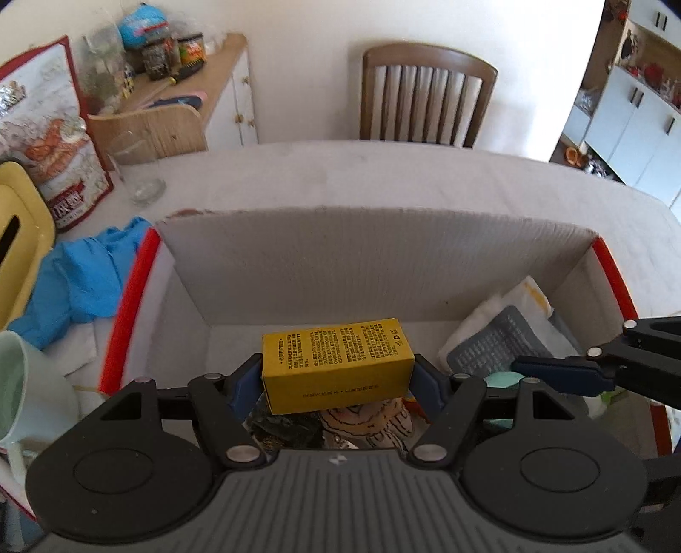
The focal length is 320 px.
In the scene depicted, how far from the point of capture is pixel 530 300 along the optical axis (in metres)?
0.17

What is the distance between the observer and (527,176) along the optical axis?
38.2 cm

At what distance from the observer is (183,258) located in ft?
0.56

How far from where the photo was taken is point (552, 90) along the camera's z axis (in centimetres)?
88.4

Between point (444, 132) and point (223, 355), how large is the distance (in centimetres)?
106.5

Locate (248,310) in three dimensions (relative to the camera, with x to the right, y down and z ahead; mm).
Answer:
(-62, 19, 219)

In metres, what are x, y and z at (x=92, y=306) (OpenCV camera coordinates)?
(-0.209, 0.019, 0.215)

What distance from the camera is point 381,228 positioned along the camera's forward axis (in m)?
0.17

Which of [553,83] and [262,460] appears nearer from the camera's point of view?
[262,460]

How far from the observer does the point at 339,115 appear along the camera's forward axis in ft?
3.20

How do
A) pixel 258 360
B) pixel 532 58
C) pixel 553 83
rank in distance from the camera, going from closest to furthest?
1. pixel 258 360
2. pixel 532 58
3. pixel 553 83

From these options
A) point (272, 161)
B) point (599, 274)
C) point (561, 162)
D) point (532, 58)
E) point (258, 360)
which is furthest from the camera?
point (561, 162)

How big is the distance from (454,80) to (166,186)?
0.94 metres

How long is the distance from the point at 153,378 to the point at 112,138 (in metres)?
0.39

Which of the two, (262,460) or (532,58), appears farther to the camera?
(532,58)

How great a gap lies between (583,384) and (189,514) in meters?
0.16

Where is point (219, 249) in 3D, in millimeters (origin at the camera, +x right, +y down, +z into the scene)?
(-65, -19, 170)

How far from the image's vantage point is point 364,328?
0.15 m

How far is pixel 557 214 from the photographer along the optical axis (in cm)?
34.0

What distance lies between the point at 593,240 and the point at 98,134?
22.06 inches

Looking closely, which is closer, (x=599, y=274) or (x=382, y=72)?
(x=599, y=274)

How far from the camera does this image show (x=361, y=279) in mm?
196

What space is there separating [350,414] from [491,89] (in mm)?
1070
